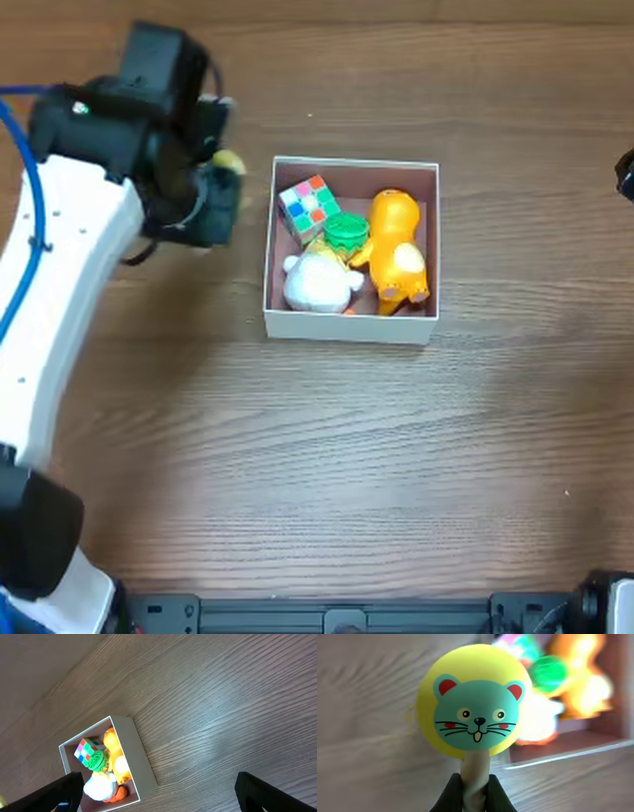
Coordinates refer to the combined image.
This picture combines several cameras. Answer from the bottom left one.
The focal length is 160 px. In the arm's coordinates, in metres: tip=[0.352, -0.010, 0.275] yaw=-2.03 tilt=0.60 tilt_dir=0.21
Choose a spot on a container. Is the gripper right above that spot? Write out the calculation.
Container: at (143, 763)
Where the gripper would land: (208, 741)
Error right in the picture ≈ -0.148 m
Error up in the picture ≈ -0.057 m
Picture right, in the arm's axes = (cos(yaw), sin(yaw)) = (cos(-2.03), sin(-2.03)) = (-0.443, -0.896)
Picture up, in the arm's axes = (-sin(yaw), cos(yaw)) = (0.896, -0.443)
Move = error right × picture right + error up × picture up = -0.148 × (-0.443, -0.896) + (-0.057) × (0.896, -0.443) = (0.014, 0.158) m
Goal = tip + move = (0.352, -0.010) + (0.014, 0.158) = (0.366, 0.148) m
Length of the move = √(0.014² + 0.158²) = 0.159 m
Lined up (within 0.02 m)? 0.159 ≥ 0.02, so no
